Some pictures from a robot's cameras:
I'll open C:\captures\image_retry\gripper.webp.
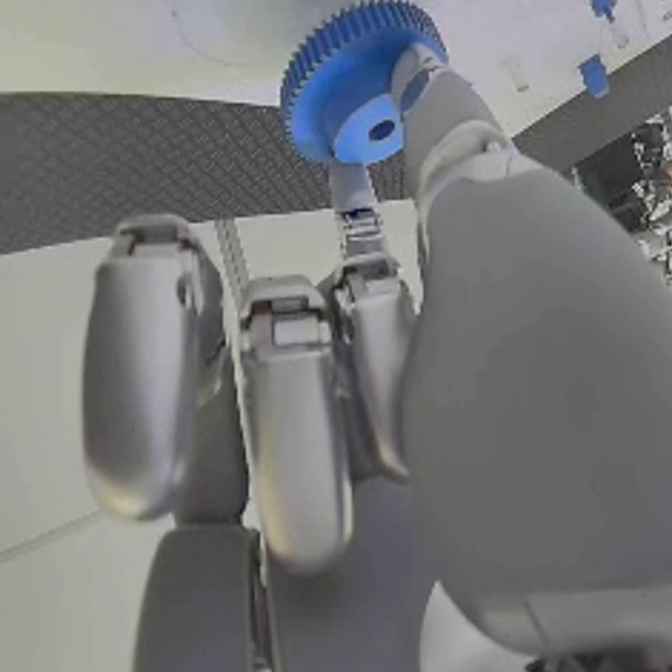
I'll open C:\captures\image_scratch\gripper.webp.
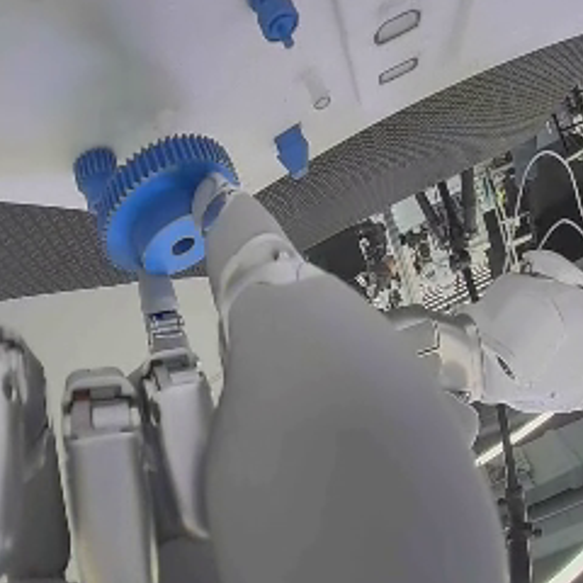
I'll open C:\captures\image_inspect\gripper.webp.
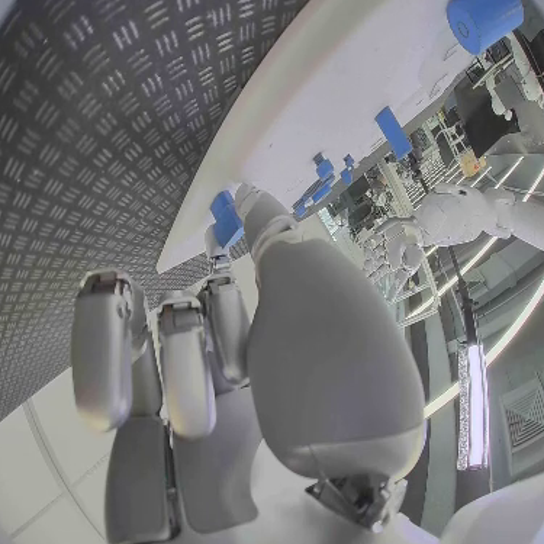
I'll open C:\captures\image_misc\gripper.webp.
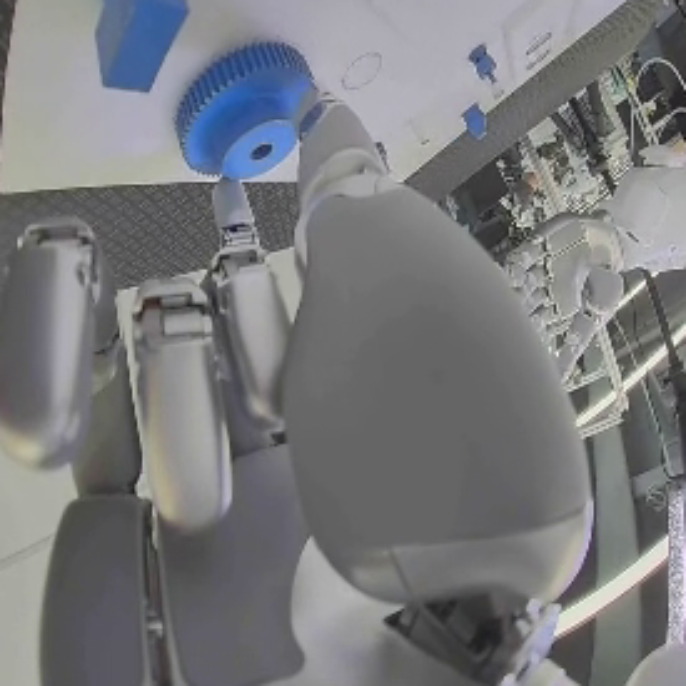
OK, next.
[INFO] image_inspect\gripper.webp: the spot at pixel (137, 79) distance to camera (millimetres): 40
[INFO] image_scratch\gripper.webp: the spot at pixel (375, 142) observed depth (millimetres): 303
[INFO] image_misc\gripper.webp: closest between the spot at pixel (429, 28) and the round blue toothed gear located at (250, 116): round blue toothed gear located at (250, 116)
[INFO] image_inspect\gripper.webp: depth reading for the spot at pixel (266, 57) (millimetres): 61
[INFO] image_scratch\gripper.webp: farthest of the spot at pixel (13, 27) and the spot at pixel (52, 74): spot at pixel (52, 74)
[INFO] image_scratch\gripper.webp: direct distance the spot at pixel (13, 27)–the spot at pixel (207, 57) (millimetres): 78
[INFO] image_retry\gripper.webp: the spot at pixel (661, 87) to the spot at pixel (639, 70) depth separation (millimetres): 69
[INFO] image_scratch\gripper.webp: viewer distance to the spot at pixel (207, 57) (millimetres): 126
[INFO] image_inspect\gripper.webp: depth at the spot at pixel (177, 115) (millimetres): 62
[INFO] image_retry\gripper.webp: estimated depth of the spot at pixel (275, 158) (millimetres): 245
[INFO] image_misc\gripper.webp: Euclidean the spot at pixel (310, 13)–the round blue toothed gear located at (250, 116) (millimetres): 38
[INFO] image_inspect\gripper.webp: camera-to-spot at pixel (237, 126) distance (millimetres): 80
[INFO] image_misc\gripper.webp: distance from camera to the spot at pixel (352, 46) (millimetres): 124
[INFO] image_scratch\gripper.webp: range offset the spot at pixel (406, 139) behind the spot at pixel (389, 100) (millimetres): 98
